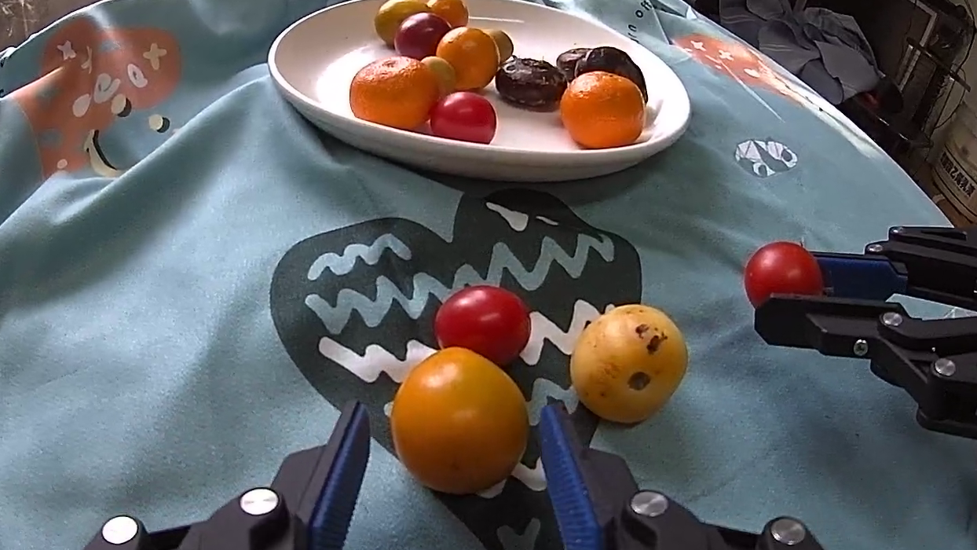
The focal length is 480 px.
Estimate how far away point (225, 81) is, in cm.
28.2
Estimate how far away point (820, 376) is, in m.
0.167
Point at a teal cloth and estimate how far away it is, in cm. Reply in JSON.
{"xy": [57, 347], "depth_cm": 13.7}
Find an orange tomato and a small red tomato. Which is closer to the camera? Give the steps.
Orange tomato: pixel (459, 415), depth ≈ 11.9 cm
Small red tomato: pixel (484, 319), depth ≈ 15.0 cm
Comparison: 11.9 < 15.0
Closer to the camera: orange tomato
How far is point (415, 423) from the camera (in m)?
0.119
